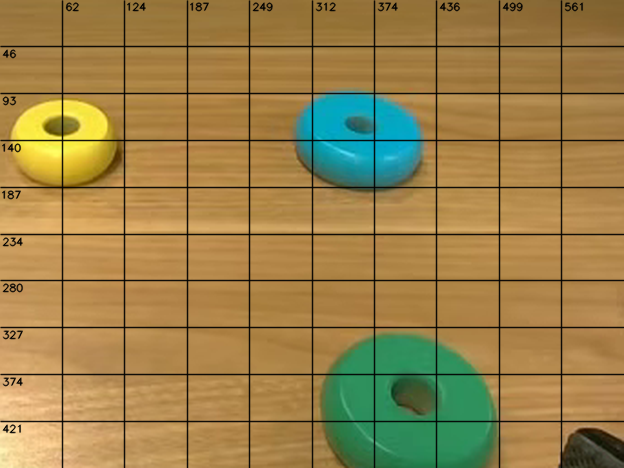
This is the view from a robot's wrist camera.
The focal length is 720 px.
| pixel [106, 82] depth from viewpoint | 383 mm. |
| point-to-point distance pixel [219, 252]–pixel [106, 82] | 144 mm. |
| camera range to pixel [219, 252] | 301 mm. |
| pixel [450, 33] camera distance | 484 mm. |
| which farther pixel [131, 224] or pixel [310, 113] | Pixel [310, 113]. |
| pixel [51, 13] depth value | 430 mm. |
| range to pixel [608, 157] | 401 mm. |
